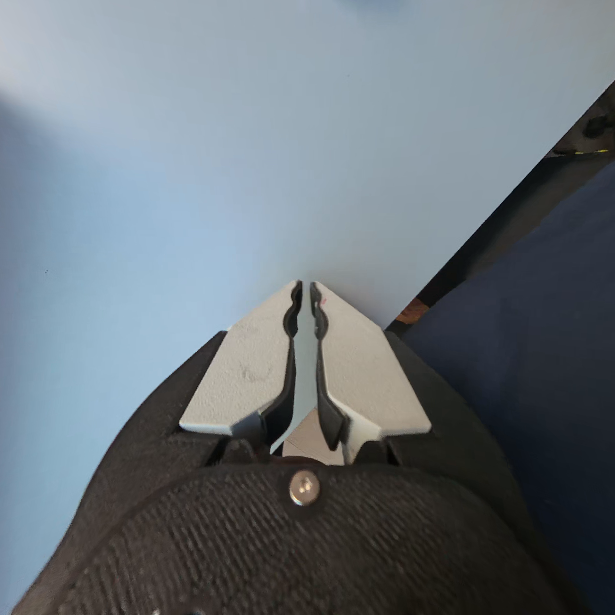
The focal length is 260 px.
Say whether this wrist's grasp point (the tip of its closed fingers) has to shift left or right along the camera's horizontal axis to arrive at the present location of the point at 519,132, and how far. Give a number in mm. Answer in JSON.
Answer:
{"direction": "right", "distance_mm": 142}

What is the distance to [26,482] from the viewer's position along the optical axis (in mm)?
155

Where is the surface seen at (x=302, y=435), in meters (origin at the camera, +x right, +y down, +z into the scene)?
(-0.004, 0.096, 0.192)

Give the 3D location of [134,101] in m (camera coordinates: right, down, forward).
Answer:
(-0.092, -0.109, 0.137)

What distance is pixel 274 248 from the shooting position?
0.159m

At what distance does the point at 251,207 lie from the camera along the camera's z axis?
0.154m

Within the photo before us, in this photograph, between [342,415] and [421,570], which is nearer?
[421,570]

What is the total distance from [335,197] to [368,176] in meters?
0.025

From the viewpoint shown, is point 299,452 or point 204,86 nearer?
point 204,86

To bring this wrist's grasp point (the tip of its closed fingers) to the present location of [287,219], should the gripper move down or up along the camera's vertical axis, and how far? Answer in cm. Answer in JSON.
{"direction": "up", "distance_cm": 3.9}

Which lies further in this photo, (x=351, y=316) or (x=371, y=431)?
(x=351, y=316)

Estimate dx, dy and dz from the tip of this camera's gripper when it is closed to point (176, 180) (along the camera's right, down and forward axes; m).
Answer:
(-0.074, -0.056, -0.007)

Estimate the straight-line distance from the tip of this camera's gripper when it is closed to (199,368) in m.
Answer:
0.086

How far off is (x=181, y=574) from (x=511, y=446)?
127mm

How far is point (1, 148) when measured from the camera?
13.0 cm

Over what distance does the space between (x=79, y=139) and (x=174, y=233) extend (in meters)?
0.063

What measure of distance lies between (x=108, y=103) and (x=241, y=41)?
79mm

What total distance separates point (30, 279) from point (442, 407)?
8.06 inches

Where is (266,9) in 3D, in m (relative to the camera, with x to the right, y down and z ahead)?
(-0.022, -0.162, 0.140)

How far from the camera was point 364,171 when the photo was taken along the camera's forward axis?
161 millimetres

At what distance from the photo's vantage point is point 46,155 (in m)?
0.134

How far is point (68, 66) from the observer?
0.130 metres

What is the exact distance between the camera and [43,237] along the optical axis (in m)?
0.139

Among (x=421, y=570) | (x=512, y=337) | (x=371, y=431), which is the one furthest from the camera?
(x=512, y=337)

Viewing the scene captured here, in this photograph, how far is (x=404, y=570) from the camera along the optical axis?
0.132 feet

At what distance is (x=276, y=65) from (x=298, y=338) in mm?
158

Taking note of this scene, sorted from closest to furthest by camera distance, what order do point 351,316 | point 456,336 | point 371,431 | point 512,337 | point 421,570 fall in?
1. point 421,570
2. point 371,431
3. point 351,316
4. point 512,337
5. point 456,336
